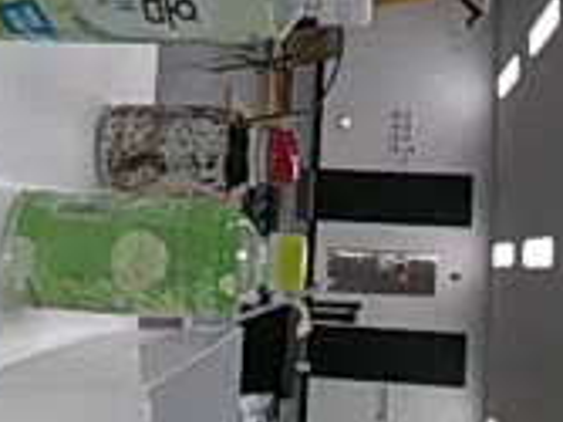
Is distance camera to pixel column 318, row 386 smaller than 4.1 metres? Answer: No.
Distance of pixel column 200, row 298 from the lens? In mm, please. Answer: 367 millimetres.
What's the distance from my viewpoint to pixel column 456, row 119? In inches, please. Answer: 322.3 inches.
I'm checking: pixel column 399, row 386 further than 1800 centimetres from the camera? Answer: No.
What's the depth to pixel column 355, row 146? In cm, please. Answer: 835.4 centimetres.
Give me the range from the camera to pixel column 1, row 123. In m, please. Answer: 0.362 metres.
